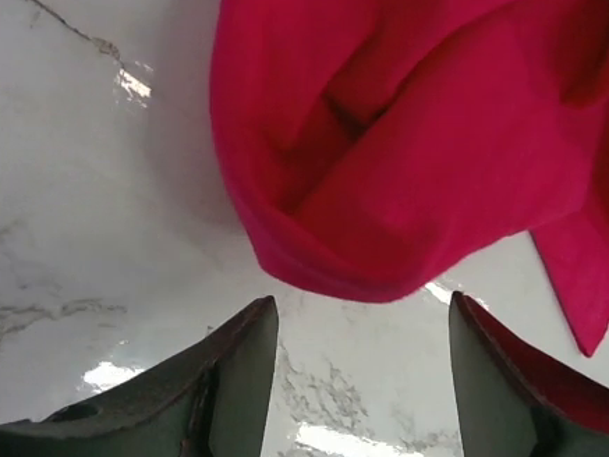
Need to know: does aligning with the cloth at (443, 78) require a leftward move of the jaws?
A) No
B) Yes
A
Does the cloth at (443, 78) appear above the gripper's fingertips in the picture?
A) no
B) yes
B
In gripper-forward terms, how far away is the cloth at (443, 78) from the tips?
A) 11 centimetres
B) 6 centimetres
B
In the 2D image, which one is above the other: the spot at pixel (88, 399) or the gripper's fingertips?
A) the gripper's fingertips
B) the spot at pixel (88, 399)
A
